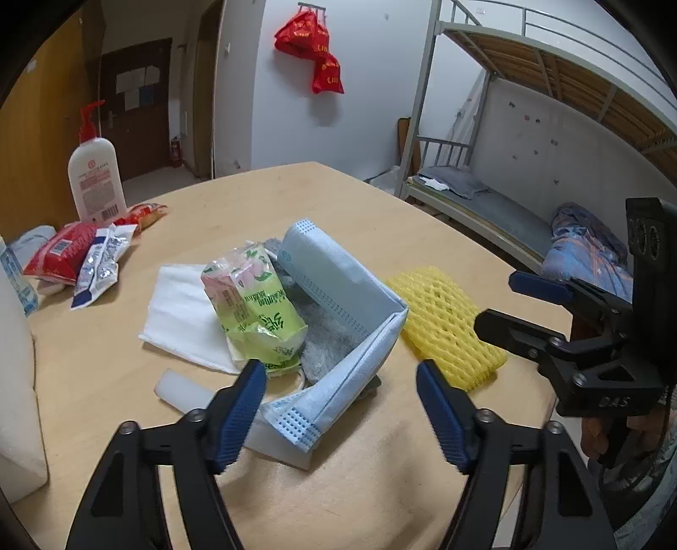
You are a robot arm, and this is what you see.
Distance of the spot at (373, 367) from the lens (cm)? around 12.0cm
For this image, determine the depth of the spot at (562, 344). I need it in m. around 0.090m
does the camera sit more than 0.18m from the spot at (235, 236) yes
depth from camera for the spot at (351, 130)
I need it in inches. around 66.4in
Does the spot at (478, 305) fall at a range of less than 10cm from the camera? no
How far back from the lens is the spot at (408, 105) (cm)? around 184.4cm
